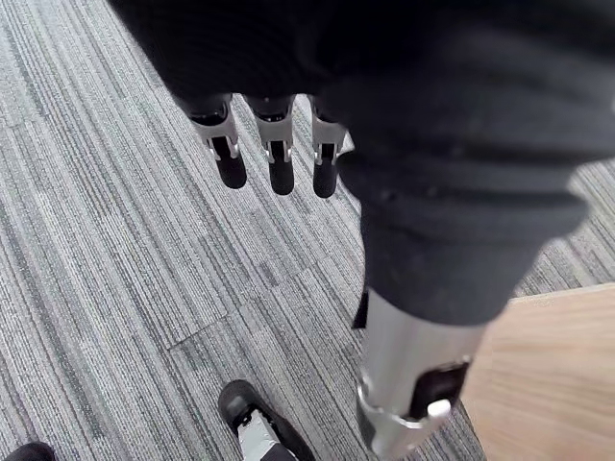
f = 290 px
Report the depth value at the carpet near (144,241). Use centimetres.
48.7
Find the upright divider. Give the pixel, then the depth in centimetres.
not in the image
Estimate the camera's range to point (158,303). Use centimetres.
46.4
